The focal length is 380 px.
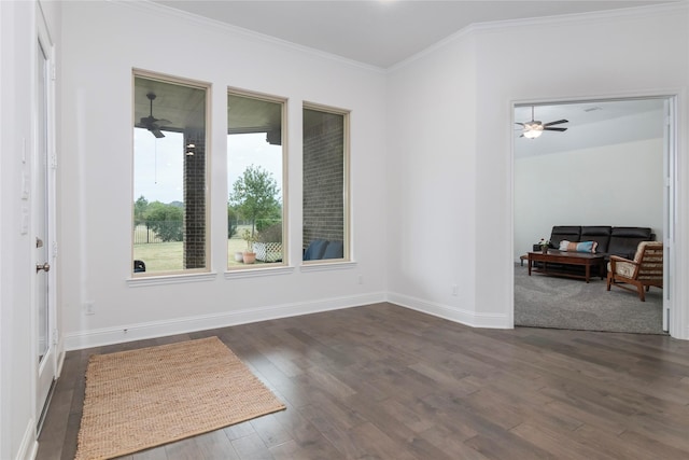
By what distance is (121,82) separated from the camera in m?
3.47

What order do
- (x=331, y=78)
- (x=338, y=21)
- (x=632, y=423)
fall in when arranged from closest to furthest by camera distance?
1. (x=632, y=423)
2. (x=338, y=21)
3. (x=331, y=78)

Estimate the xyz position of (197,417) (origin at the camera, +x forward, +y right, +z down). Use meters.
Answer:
(2.17, -0.84, 1.07)

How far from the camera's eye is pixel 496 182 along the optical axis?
3996mm

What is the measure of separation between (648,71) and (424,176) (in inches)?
92.7

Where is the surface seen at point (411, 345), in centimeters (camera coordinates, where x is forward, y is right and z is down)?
(343, 61, 104)

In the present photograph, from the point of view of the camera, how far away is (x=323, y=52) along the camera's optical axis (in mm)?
4641

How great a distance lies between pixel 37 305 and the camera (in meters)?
2.06

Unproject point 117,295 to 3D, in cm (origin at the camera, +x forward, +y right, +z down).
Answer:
(347, -206, 60)

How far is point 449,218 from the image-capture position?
14.3 feet

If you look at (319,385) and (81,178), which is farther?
(81,178)

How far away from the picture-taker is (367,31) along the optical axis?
4148 mm

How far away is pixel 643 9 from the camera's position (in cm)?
361

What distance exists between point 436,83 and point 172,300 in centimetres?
376

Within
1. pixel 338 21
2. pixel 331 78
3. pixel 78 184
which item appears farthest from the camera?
pixel 331 78

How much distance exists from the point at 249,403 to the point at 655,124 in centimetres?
905

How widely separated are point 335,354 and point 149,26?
3479 millimetres

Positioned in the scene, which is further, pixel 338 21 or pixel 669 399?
pixel 338 21

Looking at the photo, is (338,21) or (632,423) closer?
(632,423)

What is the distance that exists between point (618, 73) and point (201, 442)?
465cm

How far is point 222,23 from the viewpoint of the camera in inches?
155

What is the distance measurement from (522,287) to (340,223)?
3.67m

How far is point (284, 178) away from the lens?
178 inches
